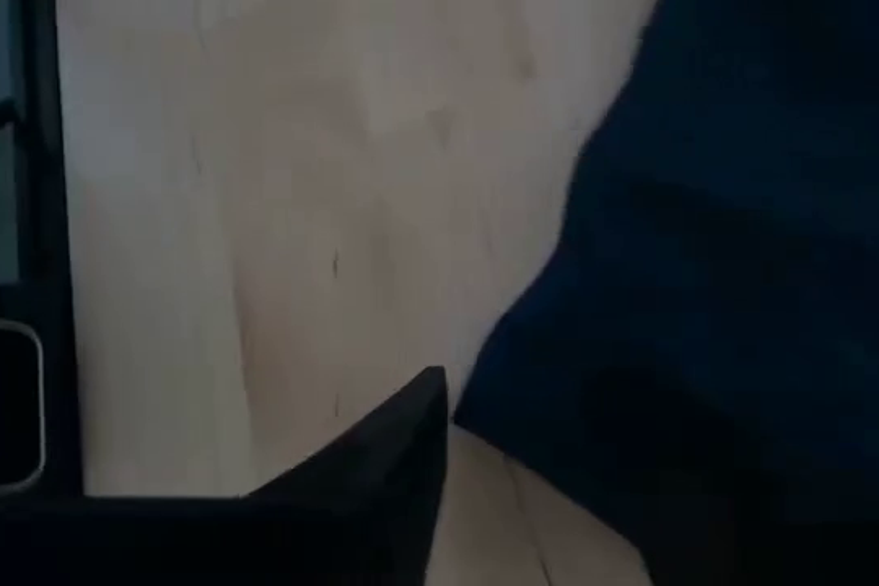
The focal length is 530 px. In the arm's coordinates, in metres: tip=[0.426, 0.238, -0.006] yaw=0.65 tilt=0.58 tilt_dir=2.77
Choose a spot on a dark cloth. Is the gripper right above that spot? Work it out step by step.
Dark cloth: pixel (739, 347)
Going straight down, the gripper lands at: (526, 385)
Offset right in the picture ≈ 0.040 m
Offset up in the picture ≈ 0.008 m
Picture right, in the arm's axes = (cos(yaw), sin(yaw)) = (cos(0.65), sin(0.65)) = (0.796, 0.605)
Picture up, in the arm's axes = (-sin(yaw), cos(yaw)) = (-0.605, 0.796)
Move = offset right * picture right + offset up * picture up = 0.040 * (0.796, 0.605) + 0.008 * (-0.605, 0.796) = (0.027, 0.031) m
Target = tip + move = (0.426, 0.238) + (0.027, 0.031) = (0.453, 0.269) m
Distance to move = sqrt(0.027^2 + 0.031^2) = 0.041 m
Lined up (within 0.02 m)? 0.041 >= 0.02, so no
